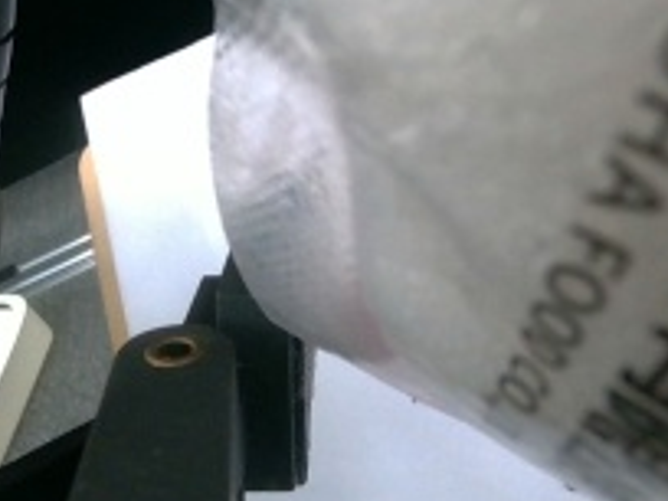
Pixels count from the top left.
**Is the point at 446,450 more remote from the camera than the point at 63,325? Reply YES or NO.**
NO

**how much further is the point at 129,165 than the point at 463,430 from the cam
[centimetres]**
12.1 centimeters

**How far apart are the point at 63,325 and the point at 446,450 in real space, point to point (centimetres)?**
109.3 centimeters

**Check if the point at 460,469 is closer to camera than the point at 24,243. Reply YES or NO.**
YES

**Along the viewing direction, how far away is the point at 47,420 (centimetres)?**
109.6 centimeters

